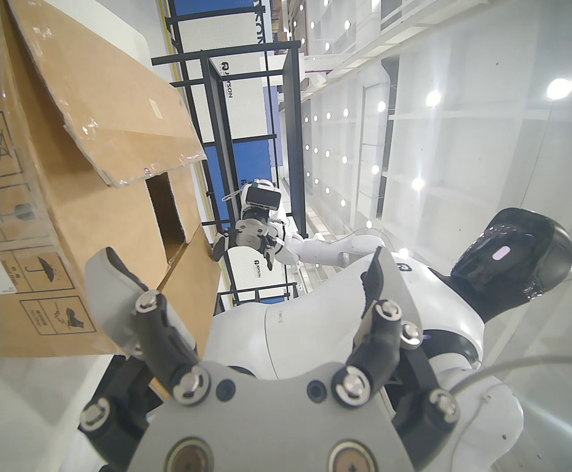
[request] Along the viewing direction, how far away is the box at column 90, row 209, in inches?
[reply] 5.7 in
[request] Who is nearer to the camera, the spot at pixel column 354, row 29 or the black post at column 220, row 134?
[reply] The black post at column 220, row 134
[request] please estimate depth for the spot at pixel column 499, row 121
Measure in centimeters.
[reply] 326.9 cm
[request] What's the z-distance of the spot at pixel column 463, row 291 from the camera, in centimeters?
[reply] 45.8 cm
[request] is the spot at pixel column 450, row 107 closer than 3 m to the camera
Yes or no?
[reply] No
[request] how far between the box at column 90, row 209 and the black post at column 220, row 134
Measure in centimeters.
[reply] 86.1 cm
